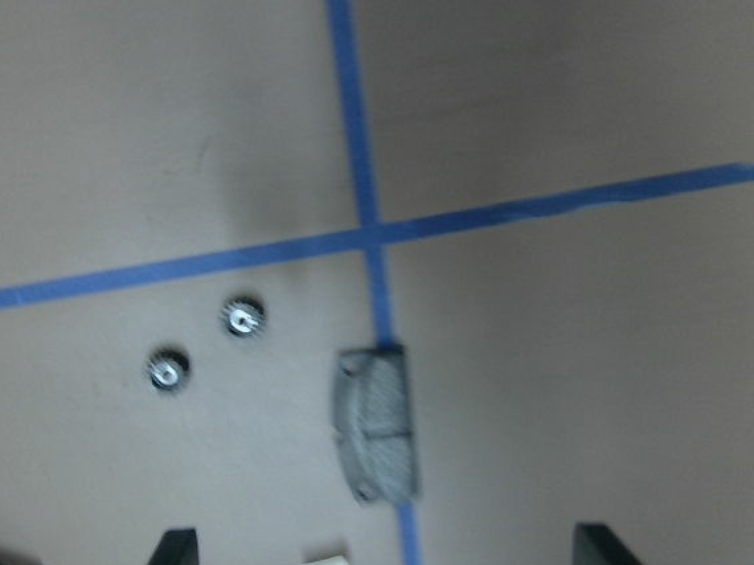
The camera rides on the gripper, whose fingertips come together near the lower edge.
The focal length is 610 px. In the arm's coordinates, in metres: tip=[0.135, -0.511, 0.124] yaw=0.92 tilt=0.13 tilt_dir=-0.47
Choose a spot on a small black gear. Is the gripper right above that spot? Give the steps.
Small black gear: at (244, 316)
Going straight down, the gripper lands at: (353, 362)
Error right in the image ≈ -0.053 m
Error up in the image ≈ 0.026 m
Image right, in the arm's axes = (cos(yaw), sin(yaw)) = (cos(0.92), sin(0.92)) = (0.606, 0.796)
Image up, in the arm's axes = (-sin(yaw), cos(yaw)) = (-0.796, 0.606)
Move = error right × image right + error up × image up = -0.053 × (0.606, 0.796) + 0.026 × (-0.796, 0.606) = (-0.053, -0.026) m
Goal = tip + move = (0.135, -0.511) + (-0.053, -0.026) = (0.082, -0.537) m
Length of the move = √((-0.053)² + (-0.026)²) = 0.059 m
Lined up (within 0.02 m)? 0.059 ≥ 0.02, so no
